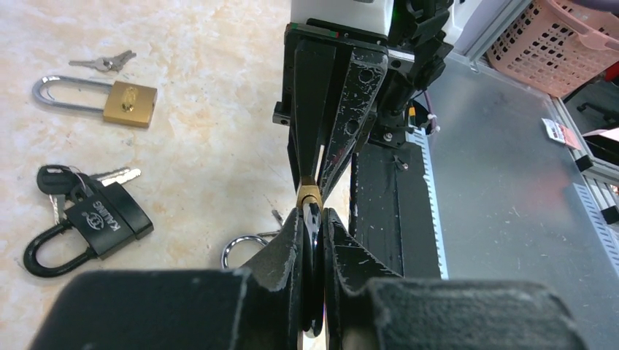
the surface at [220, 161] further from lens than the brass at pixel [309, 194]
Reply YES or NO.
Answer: YES.
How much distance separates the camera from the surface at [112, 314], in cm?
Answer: 3.2 centimeters.
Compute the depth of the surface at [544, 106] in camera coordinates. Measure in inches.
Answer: 30.4 inches.
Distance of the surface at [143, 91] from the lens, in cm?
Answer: 37.0 centimeters.
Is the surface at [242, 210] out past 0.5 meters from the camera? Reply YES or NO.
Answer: NO.
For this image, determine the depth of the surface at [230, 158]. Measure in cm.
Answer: 37.6 centimeters.
